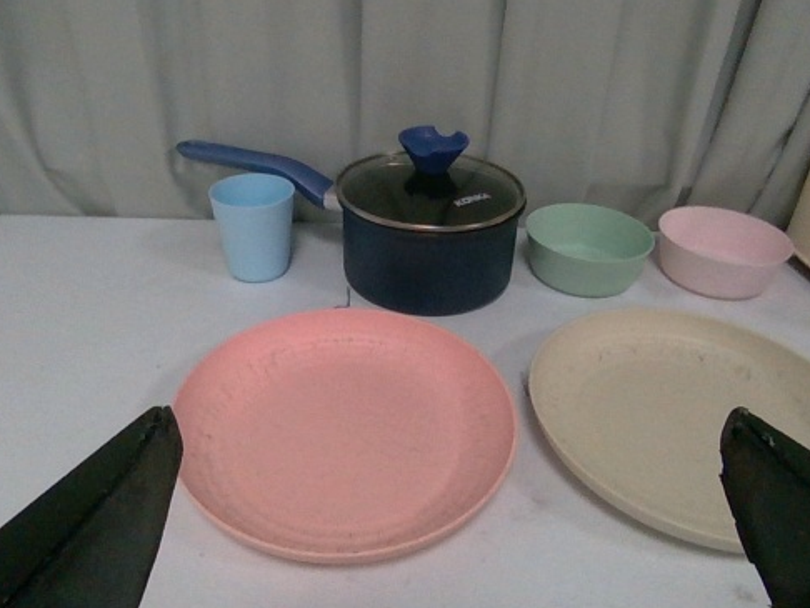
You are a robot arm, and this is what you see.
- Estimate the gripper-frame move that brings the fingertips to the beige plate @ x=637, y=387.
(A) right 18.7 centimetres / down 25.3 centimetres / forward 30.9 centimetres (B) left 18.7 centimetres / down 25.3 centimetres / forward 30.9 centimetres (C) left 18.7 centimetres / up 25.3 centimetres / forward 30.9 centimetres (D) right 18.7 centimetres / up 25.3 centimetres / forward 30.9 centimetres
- A
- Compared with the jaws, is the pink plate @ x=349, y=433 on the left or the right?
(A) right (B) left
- B
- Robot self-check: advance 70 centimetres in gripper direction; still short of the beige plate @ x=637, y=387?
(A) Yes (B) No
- B
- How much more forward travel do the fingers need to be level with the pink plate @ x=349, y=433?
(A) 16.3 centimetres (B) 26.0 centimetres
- B
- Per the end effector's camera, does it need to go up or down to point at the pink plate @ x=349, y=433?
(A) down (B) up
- A
